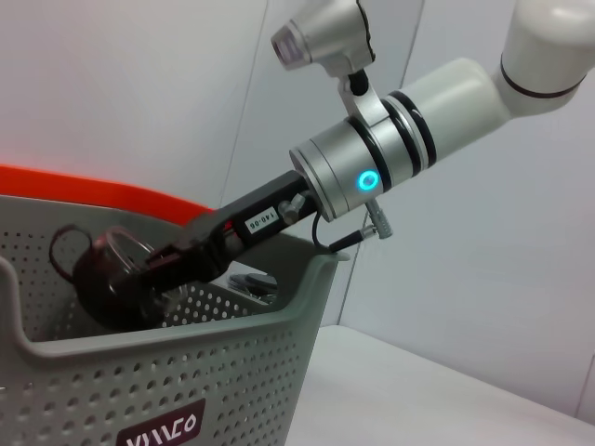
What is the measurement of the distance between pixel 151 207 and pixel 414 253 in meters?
0.526

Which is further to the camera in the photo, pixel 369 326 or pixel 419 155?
pixel 369 326

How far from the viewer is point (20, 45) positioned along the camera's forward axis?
1.452 ft

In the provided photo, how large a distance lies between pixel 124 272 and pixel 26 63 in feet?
0.633

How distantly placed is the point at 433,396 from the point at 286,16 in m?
0.518

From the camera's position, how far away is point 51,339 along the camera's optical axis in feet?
1.677

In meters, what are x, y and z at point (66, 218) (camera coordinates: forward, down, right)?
(0.496, -0.007, -0.196)

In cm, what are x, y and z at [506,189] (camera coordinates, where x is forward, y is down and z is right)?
(87.2, -5.8, 32.8)

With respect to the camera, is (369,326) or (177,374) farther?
(369,326)

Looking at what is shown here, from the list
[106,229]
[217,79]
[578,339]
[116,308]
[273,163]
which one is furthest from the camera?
[578,339]

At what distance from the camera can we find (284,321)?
1.096ft

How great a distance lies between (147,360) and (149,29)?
0.373 meters

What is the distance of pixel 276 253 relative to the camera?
0.463m

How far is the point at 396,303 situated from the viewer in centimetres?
95.1

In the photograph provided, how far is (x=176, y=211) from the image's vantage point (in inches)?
20.70

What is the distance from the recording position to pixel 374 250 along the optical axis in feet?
3.179

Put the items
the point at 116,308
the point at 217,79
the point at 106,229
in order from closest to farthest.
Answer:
1. the point at 116,308
2. the point at 106,229
3. the point at 217,79

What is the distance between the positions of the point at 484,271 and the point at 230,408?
2.148ft

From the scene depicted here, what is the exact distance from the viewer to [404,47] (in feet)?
3.000

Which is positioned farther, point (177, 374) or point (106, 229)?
point (106, 229)

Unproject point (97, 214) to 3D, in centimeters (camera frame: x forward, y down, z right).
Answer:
(51.9, -1.2, -17.7)

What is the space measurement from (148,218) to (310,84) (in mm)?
319

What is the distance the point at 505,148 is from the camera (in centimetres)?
87.2
